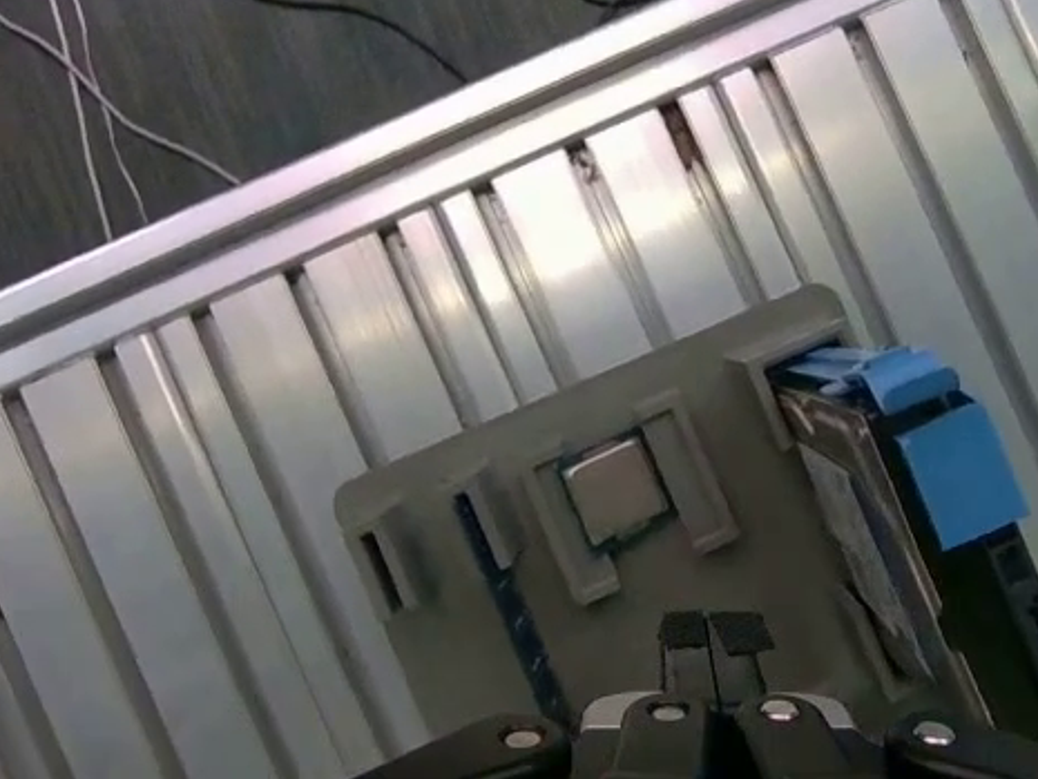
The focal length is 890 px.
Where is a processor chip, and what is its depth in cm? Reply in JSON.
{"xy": [608, 485], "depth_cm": 32.4}
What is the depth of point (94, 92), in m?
1.180
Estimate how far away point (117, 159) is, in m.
1.178
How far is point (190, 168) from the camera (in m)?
1.182
